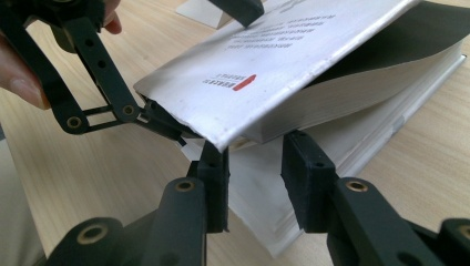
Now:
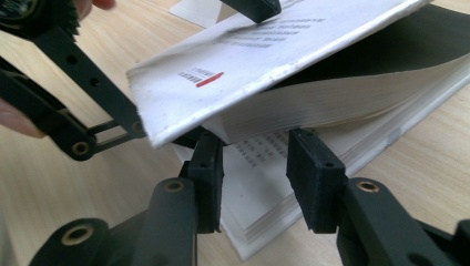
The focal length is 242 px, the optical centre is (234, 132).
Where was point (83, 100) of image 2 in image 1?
[95, 94]
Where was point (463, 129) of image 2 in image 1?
[457, 118]
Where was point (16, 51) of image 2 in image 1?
hidden
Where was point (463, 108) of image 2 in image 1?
[458, 99]
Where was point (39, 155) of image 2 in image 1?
[54, 145]
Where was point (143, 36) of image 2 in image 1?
[151, 34]
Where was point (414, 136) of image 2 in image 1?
[411, 127]
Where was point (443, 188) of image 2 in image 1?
[437, 173]
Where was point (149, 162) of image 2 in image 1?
[157, 151]
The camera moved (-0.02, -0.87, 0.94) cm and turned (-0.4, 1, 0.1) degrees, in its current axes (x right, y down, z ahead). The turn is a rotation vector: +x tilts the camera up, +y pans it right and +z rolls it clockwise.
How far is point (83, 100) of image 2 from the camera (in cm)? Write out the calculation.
In image 1: (95, 94)
Lens distortion: small
Corrected for the turn = (95, 94) rotated by (0.4, -1, -0.1) degrees = (89, 92)
Parallax in y = 92 − 100 = -8 px, too small to triangulate
Estimated depth ≈ 22.3 cm
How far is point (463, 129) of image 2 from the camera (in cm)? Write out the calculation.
In image 1: (457, 118)
Lens distortion: small
Corrected for the turn = (457, 118) rotated by (0.4, -1, -0.1) degrees = (449, 116)
Parallax in x = 449 − 463 = -14 px
Pixels from centre = 449 − 234 = 215 px
Depth = (focal length × move right − pixels from centre × move ahead) / parallax = (242 × (-0.02) − 215 × 0.94) / (-14) = (-4.84 − 202.1) / (-14) = -206.94 / (-14) = 14.8 cm
